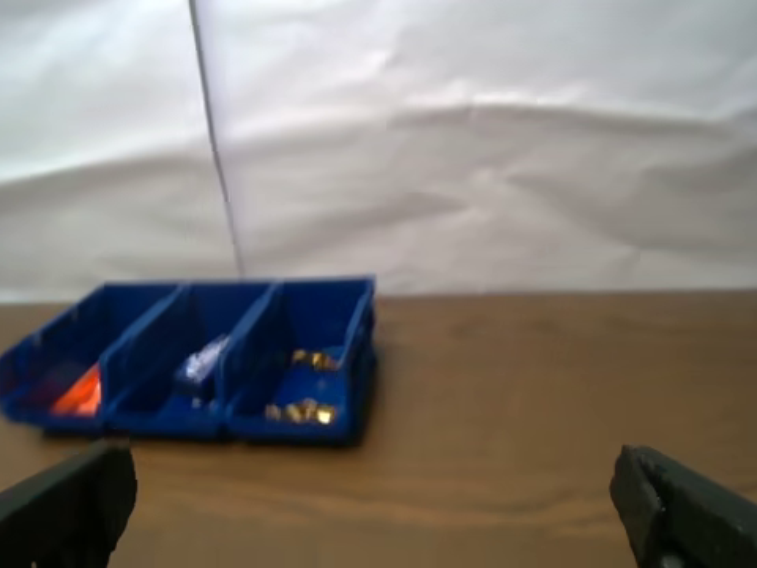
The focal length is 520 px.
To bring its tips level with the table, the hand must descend 21 cm.
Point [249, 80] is 26 cm above the table.
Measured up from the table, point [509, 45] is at 27 cm.
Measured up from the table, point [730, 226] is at 8 cm.
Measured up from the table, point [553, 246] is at 6 cm.
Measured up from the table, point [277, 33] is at 30 cm.
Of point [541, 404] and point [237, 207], point [541, 404] is lower.
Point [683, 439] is 0 cm above the table.
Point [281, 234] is 9 cm above the table.
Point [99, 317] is 6 cm above the table.
